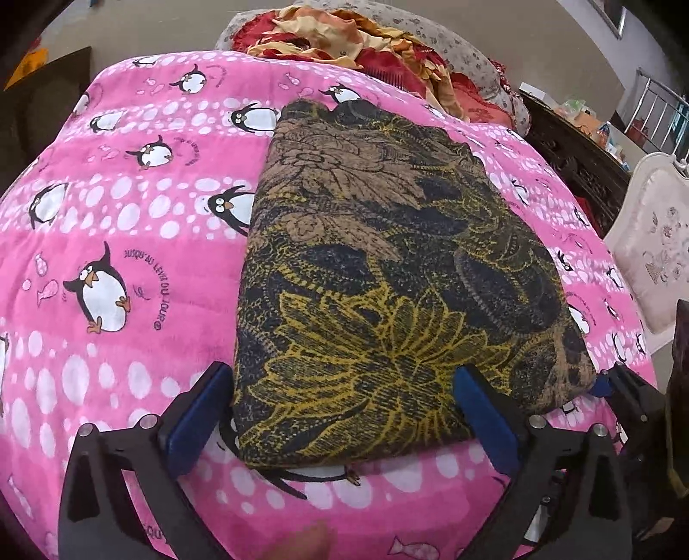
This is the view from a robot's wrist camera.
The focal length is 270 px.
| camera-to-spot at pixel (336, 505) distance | 76mm. |
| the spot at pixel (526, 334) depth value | 117mm. |
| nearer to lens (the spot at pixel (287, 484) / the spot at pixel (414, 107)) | The spot at pixel (287, 484). |
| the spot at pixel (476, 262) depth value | 130mm. |
